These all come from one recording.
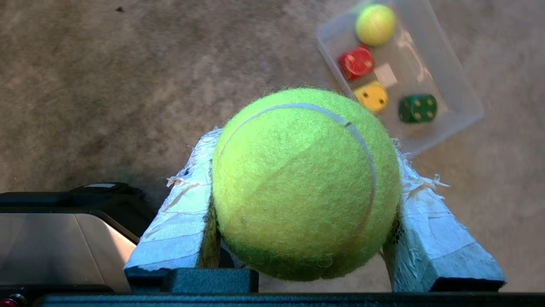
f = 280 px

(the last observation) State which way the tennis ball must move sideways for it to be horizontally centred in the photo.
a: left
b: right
a
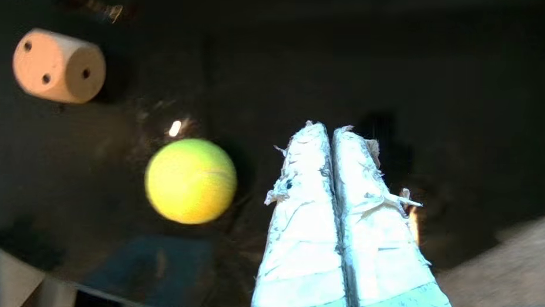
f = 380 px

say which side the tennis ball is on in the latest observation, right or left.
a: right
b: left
b
